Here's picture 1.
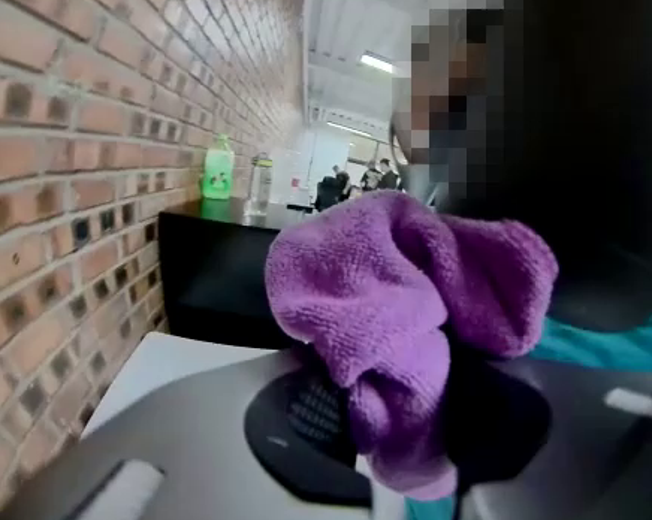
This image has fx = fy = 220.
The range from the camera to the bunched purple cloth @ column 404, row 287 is 81 mm.
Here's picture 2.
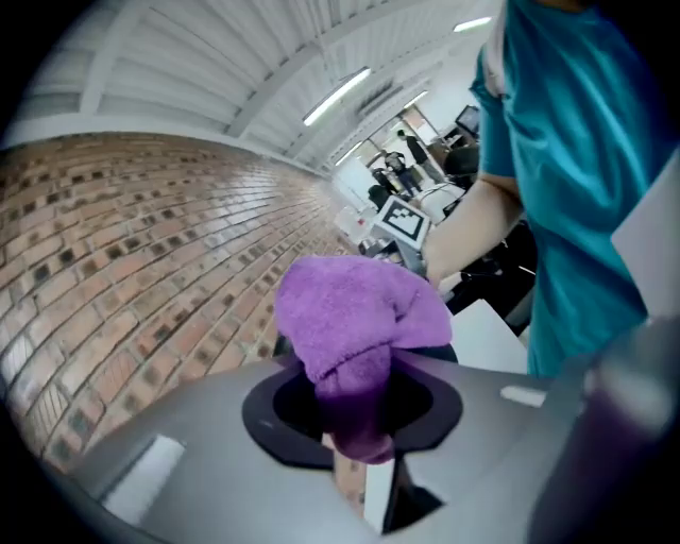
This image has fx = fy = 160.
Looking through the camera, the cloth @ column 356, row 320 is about 86 mm away.
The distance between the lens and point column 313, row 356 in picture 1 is 89 mm.
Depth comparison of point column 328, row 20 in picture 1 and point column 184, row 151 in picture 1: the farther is point column 328, row 20 in picture 1.
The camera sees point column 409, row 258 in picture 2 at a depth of 178 mm.
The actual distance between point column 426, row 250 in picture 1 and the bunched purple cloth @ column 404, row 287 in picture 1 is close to 18 mm.
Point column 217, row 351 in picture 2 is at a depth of 309 mm.
